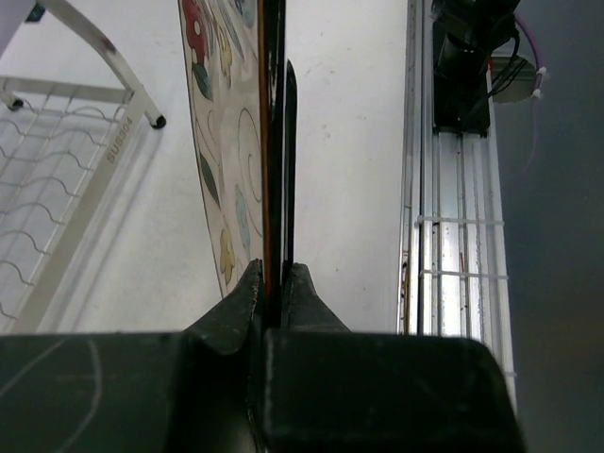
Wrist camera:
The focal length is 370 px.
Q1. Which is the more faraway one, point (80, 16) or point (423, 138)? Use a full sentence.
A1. Between point (80, 16) and point (423, 138), the one lying at greater depth is point (423, 138).

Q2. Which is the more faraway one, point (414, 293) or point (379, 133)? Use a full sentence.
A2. Between point (414, 293) and point (379, 133), the one lying at greater depth is point (379, 133).

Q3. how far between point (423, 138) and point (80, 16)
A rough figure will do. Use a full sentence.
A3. The segment joining point (423, 138) and point (80, 16) has a length of 42 centimetres.

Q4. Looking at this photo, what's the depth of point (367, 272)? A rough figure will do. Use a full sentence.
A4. The range from the camera to point (367, 272) is 42 centimetres.

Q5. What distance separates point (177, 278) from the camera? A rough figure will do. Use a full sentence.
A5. The depth of point (177, 278) is 45 centimetres.

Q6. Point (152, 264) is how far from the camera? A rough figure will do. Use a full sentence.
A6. From the lens, point (152, 264) is about 46 centimetres away.

